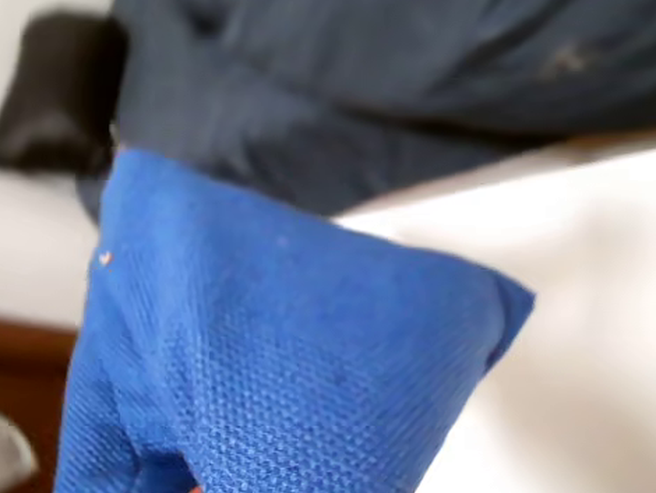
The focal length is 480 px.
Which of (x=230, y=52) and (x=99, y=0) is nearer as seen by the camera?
(x=230, y=52)

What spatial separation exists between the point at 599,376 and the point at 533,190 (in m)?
0.108

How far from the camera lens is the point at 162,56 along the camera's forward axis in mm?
680

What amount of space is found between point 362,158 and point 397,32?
0.545 feet

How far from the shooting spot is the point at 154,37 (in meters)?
0.715

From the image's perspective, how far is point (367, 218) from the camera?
13.73 inches

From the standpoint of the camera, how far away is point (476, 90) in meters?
0.337

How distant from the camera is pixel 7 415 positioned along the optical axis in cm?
62.7

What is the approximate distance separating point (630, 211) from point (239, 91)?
0.411 meters

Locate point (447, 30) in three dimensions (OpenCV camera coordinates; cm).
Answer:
(7.8, -14.1, 31.9)

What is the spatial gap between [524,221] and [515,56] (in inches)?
4.17

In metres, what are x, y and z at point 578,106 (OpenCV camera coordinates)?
(0.167, -0.094, 0.335)

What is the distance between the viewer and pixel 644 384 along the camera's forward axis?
0.732 ft

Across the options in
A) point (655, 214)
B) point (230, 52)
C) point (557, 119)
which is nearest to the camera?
point (655, 214)

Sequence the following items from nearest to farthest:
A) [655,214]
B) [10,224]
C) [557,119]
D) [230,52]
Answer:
[655,214] < [557,119] < [230,52] < [10,224]

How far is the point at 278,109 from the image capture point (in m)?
0.492

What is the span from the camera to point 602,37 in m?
0.286

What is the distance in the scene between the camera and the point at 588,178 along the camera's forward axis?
0.891 ft

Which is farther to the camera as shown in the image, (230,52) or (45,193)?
(45,193)

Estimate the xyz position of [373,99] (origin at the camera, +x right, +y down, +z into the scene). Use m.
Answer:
(0.036, -0.117, 0.386)

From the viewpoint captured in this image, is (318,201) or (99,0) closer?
(318,201)

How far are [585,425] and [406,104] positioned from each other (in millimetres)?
241

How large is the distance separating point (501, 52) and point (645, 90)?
0.092 meters
